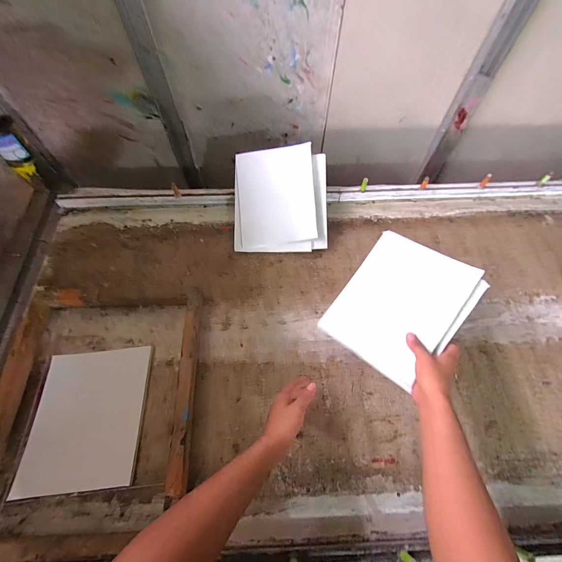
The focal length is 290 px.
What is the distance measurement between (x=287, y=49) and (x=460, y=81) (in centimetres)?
57.1

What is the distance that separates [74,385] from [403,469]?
28.19 inches

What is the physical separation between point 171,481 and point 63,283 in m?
0.540

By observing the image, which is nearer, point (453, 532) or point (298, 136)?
point (453, 532)

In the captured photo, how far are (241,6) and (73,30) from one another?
0.492 meters

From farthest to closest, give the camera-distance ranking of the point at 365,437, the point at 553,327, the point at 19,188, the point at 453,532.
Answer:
1. the point at 19,188
2. the point at 553,327
3. the point at 365,437
4. the point at 453,532

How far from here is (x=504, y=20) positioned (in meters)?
0.787

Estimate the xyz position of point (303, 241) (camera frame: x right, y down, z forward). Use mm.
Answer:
(61, -107, 784)

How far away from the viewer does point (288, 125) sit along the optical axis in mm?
1065

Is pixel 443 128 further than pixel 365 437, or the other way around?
pixel 443 128

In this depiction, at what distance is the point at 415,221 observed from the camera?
0.852 metres

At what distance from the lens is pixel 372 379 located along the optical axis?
2.144ft

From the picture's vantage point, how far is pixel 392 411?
625mm

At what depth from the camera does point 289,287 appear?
2.522ft

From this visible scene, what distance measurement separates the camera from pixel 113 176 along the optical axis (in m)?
1.220

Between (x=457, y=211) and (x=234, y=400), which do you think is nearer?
(x=234, y=400)

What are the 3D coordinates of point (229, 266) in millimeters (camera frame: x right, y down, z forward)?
(-141, -38, 785)

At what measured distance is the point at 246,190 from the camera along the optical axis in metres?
0.793

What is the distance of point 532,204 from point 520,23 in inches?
19.21

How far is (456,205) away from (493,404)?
564 mm

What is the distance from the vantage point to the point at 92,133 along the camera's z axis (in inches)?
42.08

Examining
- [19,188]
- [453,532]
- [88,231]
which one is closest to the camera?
[453,532]

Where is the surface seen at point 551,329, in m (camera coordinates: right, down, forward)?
(0.647, 0.116, 0.693)
